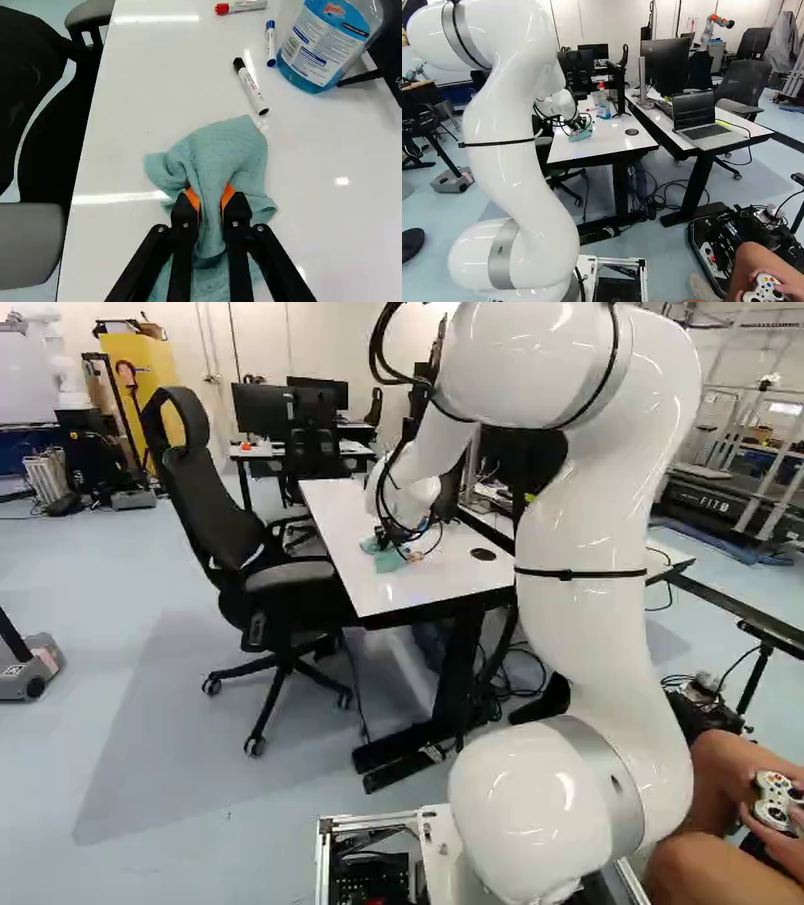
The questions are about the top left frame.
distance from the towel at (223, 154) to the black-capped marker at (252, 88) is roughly 174 millimeters
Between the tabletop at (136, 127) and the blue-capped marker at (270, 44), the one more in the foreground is the tabletop.
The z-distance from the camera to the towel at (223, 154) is 142 millimeters.
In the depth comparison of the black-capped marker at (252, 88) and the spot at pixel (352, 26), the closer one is the spot at pixel (352, 26).
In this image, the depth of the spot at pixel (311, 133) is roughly 239 millimeters.
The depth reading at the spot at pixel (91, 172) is 224 millimeters.
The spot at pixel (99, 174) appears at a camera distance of 223 millimeters.
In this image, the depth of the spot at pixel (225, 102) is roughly 268 millimeters.
